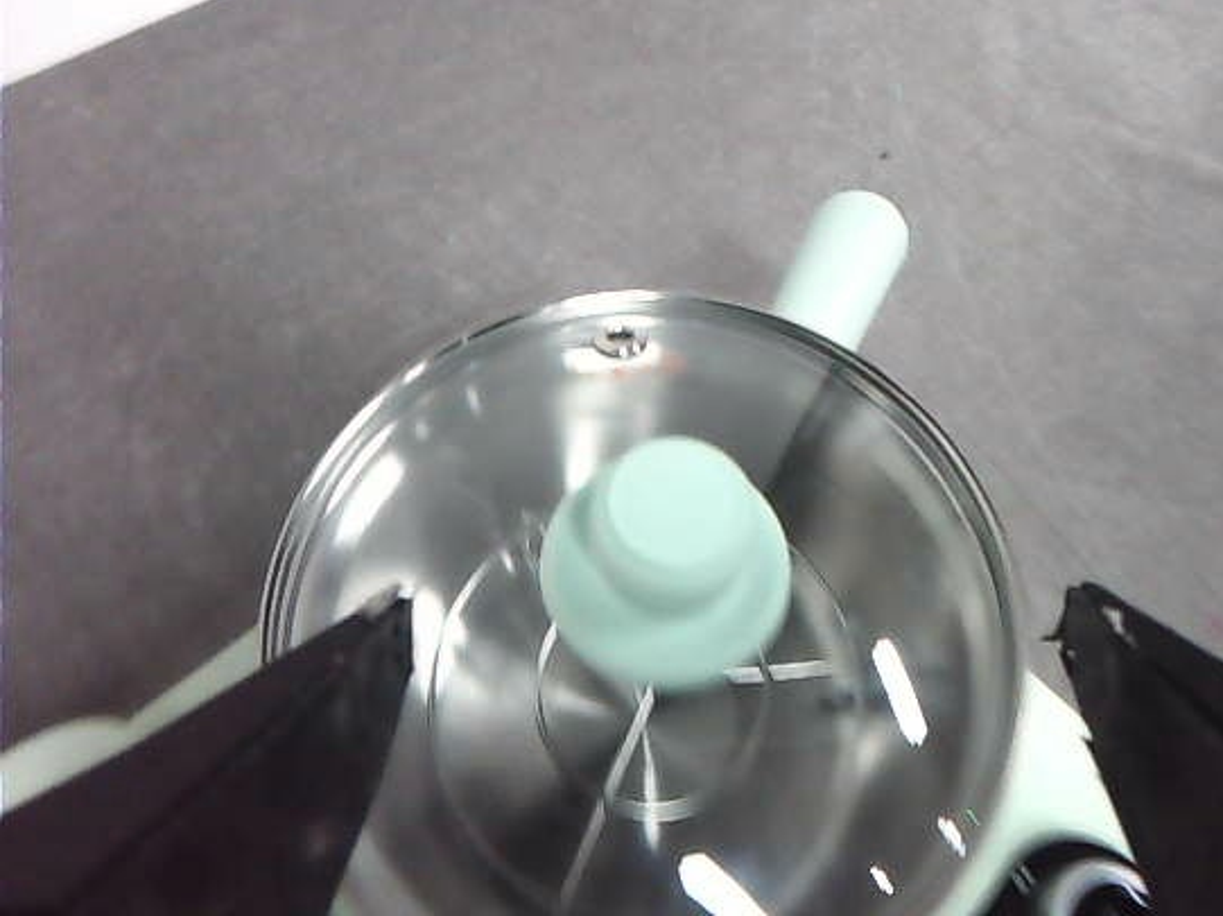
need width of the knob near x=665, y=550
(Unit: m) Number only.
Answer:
0.047
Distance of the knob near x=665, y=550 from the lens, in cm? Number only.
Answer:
18.5
